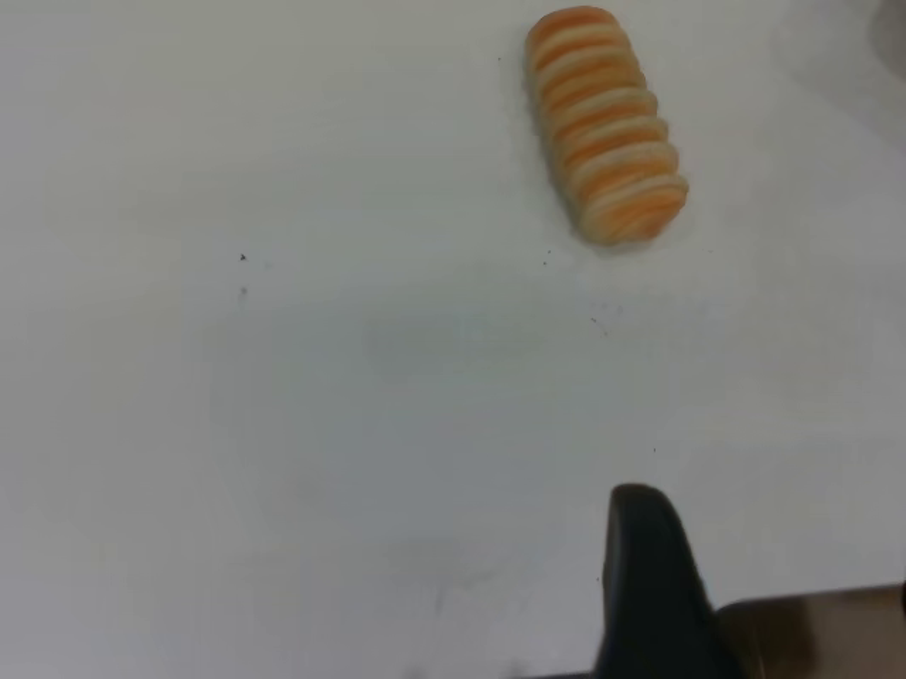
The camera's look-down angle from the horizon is 69°.
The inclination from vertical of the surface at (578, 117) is 65°.
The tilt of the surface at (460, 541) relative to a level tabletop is 0°.
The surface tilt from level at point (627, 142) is 6°.
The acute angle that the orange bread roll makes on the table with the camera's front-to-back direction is 14°.
